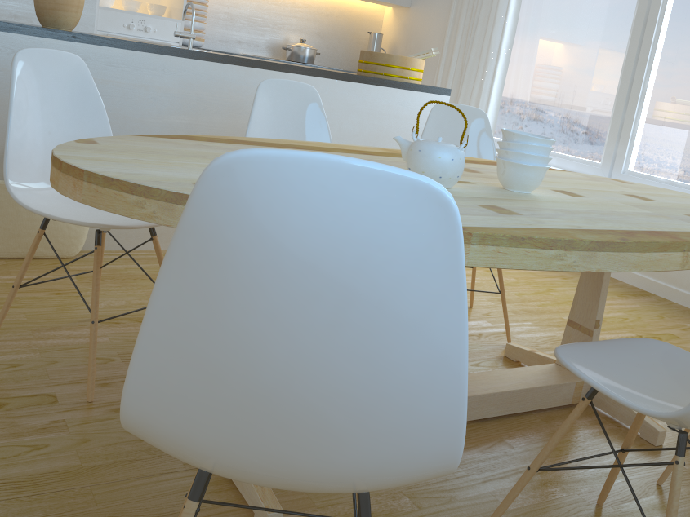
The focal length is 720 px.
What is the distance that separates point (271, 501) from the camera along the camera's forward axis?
5.22 feet

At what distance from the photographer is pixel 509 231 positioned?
1385 millimetres

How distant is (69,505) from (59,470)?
0.14m

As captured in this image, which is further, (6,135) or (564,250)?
(6,135)

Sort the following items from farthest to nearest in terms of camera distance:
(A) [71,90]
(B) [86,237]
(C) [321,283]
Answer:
(B) [86,237] → (A) [71,90] → (C) [321,283]

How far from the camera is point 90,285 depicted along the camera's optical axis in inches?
112

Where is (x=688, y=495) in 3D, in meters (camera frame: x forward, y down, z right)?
(2.01, 0.64, 0.93)

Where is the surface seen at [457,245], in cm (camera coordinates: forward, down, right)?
(75, -1, 12)

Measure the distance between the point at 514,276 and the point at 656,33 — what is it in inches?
65.6

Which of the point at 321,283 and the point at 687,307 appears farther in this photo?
the point at 687,307

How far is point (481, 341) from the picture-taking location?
9.59ft

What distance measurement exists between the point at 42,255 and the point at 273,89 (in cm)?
123

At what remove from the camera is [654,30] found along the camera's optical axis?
4.14 m

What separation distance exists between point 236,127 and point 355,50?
10.5 ft

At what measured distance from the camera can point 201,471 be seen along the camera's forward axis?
99 centimetres

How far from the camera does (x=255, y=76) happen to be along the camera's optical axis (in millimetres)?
3411

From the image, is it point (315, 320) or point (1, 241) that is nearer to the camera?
point (315, 320)

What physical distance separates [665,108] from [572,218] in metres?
2.92

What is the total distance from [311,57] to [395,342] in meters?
5.32

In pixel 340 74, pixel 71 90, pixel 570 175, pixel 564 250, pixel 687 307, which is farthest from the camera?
pixel 687 307

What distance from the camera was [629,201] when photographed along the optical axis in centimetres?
213

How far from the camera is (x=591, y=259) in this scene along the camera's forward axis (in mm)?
1453

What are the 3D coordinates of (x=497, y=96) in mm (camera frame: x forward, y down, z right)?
(5083, -1153, 1087)
